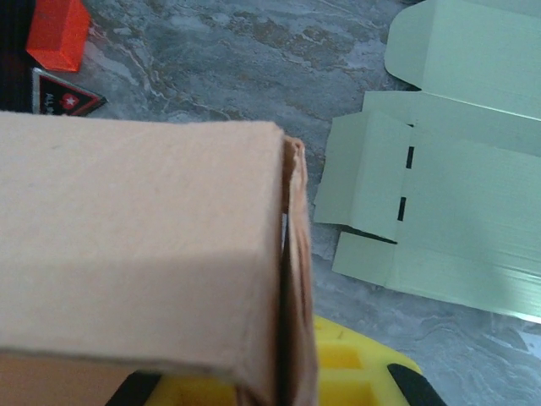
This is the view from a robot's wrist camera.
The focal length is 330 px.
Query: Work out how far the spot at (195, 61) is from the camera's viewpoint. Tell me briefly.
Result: About 12.1 in from the camera.
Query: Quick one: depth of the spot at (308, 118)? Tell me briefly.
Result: Depth: 11.8 in.
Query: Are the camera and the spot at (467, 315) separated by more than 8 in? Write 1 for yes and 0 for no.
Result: 1
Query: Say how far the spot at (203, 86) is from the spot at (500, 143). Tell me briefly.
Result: About 10.5 in.
